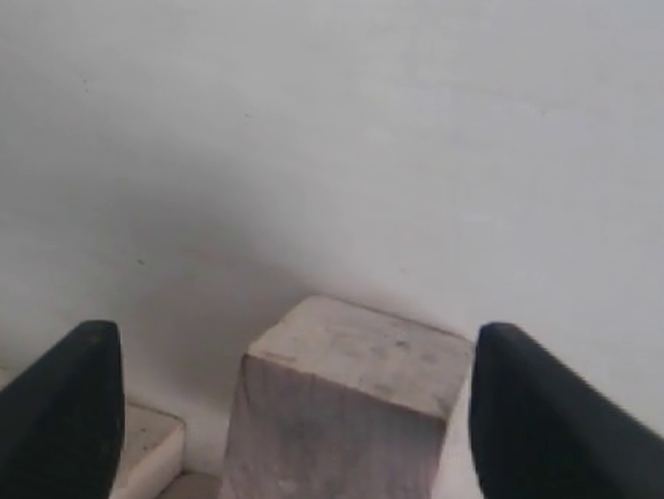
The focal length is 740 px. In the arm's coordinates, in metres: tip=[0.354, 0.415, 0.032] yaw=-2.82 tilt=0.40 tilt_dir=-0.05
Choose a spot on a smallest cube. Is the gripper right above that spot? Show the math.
Smallest cube: pixel (342, 439)
Where the gripper would land: (367, 272)
Gap right in the image ≈ 0.006 m (measured in the arm's xy plane; from this camera angle, the point appears left of the landing spot)
Gap up in the image ≈ -0.016 m
Image right, in the arm's axes = (cos(yaw), sin(yaw)) = (cos(-2.82), sin(-2.82)) = (-0.949, -0.316)
Image up, in the arm's axes = (-sin(yaw), cos(yaw)) = (0.316, -0.949)
Move = gap right · image right + gap up · image up = 0.006 · (-0.949, -0.316) + (-0.016) · (0.316, -0.949) = (-0.011, 0.013) m
Goal = tip + move = (0.354, 0.415) + (-0.011, 0.013) = (0.343, 0.428) m
Distance to move = √((-0.011)² + 0.013²) = 0.017 m
Lined up (within 0.02 m)? 0.017 < 0.02, so yes
